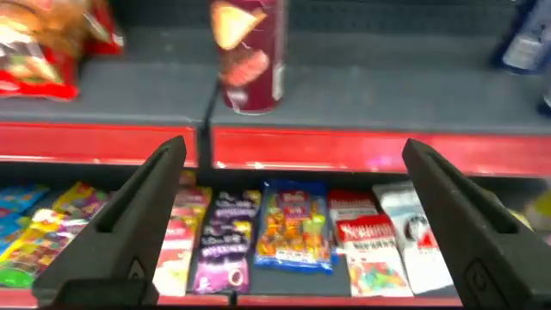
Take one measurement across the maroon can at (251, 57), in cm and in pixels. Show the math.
Physical size: about 5.8 cm
Endpoints: (220, 57), (282, 57)
Size in pixels = 282 - 220 = 62 px
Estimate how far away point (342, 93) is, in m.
0.331
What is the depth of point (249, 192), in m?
0.714
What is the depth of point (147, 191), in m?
0.091
